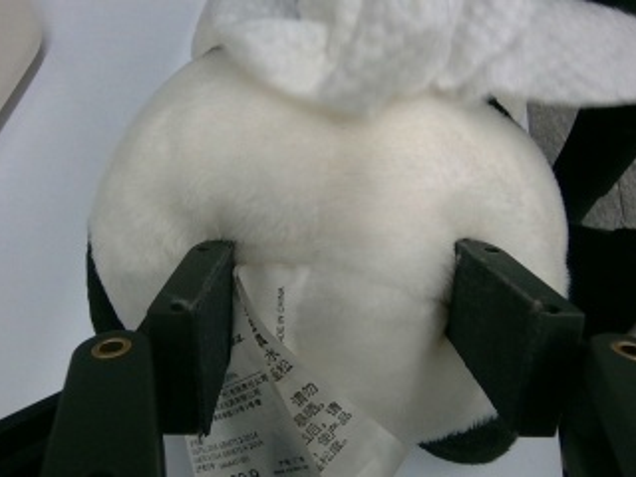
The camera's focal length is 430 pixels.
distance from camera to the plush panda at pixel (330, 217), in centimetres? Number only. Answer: 11.3
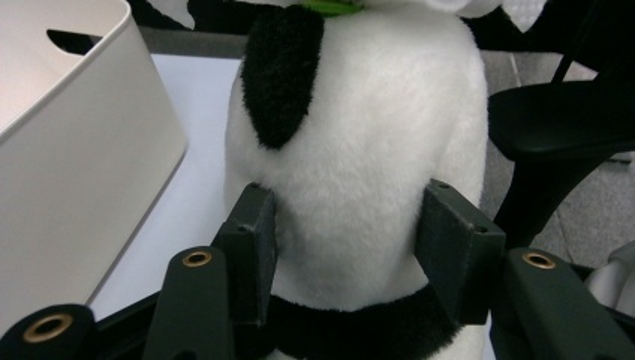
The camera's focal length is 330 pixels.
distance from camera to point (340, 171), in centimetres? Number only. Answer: 11.6
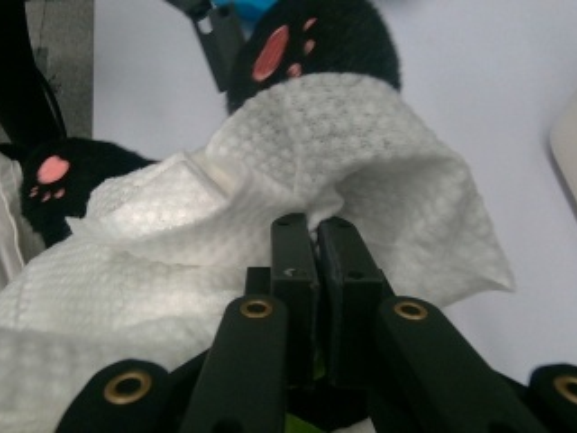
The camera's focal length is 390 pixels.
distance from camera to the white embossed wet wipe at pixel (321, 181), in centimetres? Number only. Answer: 10.4
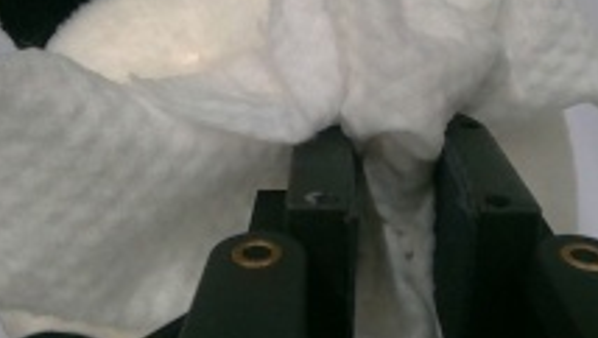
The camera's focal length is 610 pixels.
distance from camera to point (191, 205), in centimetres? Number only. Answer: 9.5
